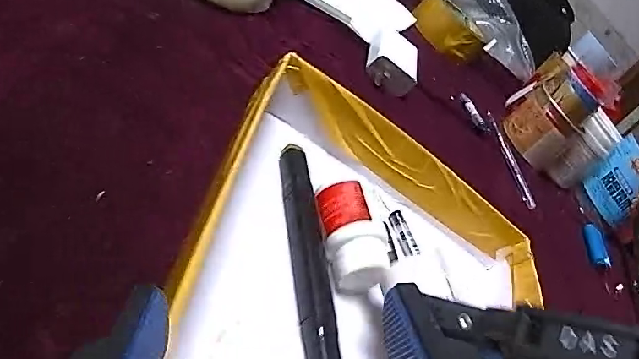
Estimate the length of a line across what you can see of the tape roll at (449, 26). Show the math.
Physical size ≈ 10.6 cm
Edge pixels: (418, 3), (474, 59)
Size in the image = √((474 - 418)² + (59 - 3)²) = 79 px
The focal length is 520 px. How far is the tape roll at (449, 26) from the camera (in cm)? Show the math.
Distance = focal length × physical size / size in the image = 520 × 10.6 / 79 = 69.8 cm
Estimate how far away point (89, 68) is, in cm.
25.4
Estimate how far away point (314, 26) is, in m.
0.461
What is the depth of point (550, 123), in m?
0.551
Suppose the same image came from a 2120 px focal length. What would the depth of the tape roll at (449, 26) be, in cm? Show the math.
Distance = focal length × physical size / size in the image = 2120 × 10.6 / 79 = 284.5 cm
